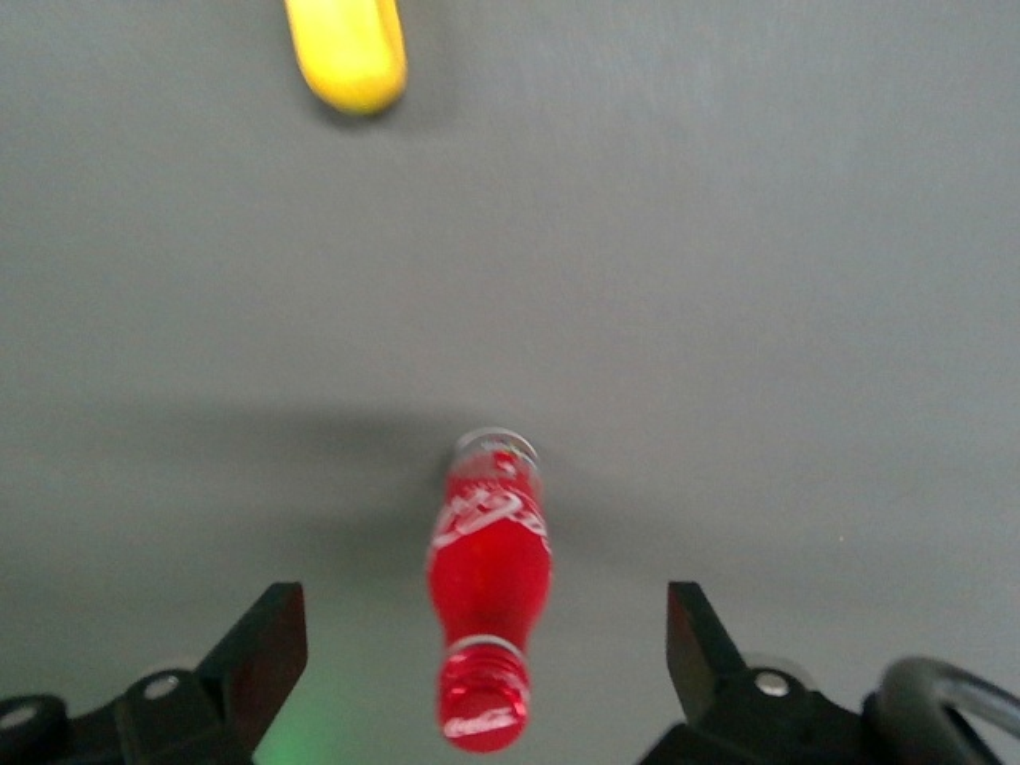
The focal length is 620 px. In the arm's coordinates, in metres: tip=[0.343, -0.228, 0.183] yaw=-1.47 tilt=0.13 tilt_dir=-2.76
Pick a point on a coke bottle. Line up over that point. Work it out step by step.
Coke bottle: pixel (491, 582)
Where the gripper would land: (488, 395)
Gap right in the image: about 0.003 m
Gap up in the image: about -0.022 m
Image right, in the arm's axes = (cos(yaw), sin(yaw)) = (cos(-1.47), sin(-1.47)) = (0.101, -0.995)
Image up, in the arm's axes = (-sin(yaw), cos(yaw)) = (0.995, 0.101)
Move = gap right * image right + gap up * image up = 0.003 * (0.101, -0.995) + (-0.022) * (0.995, 0.101) = (-0.022, -0.005) m
Goal = tip + move = (0.343, -0.228) + (-0.022, -0.005) = (0.321, -0.233) m
Distance to move = sqrt((-0.022)^2 + (-0.005)^2) = 0.023 m
Lined up to begin with (within 0.02 m)? 0.023 >= 0.02, so no
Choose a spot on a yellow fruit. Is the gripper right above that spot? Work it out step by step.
Yellow fruit: pixel (348, 53)
Where the gripper would land: (488, 395)
Gap right in the image: about -0.053 m
Gap up in the image: about 0.163 m
Image right, in the arm's axes = (cos(yaw), sin(yaw)) = (cos(-1.47), sin(-1.47)) = (0.101, -0.995)
Image up, in the arm's axes = (-sin(yaw), cos(yaw)) = (0.995, 0.101)
Move = gap right * image right + gap up * image up = -0.053 * (0.101, -0.995) + 0.163 * (0.995, 0.101) = (0.157, 0.069) m
Goal = tip + move = (0.343, -0.228) + (0.157, 0.069) = (0.500, -0.159) m
Distance to move = sqrt(0.157^2 + 0.069^2) = 0.171 m
Lined up (within 0.02 m)? 0.171 >= 0.02, so no
